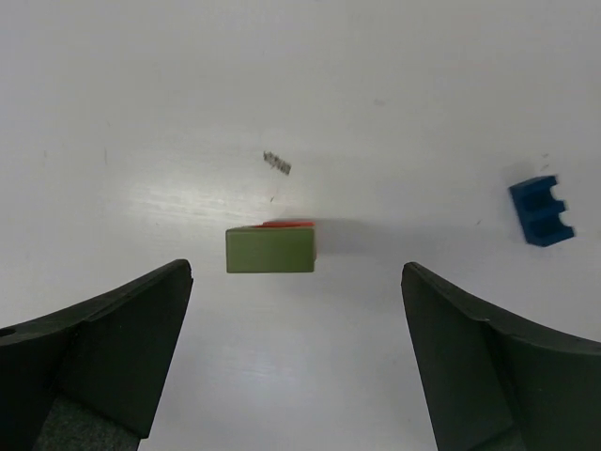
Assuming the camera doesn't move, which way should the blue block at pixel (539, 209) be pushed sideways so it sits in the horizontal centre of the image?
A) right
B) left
B) left
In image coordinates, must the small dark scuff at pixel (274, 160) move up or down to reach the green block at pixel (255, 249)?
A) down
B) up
A) down
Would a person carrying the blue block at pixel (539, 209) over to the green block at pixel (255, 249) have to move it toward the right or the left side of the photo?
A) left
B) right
A) left
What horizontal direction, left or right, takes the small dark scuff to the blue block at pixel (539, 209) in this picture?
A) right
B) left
A) right
